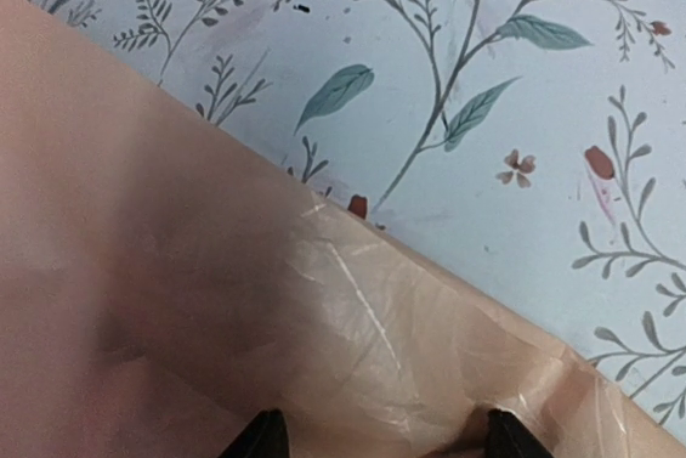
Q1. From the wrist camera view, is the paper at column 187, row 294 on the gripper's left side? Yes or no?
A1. yes

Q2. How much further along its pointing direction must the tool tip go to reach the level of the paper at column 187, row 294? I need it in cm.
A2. Something like 1.1 centimetres.

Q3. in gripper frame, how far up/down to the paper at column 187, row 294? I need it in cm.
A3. It's 3.3 centimetres up.

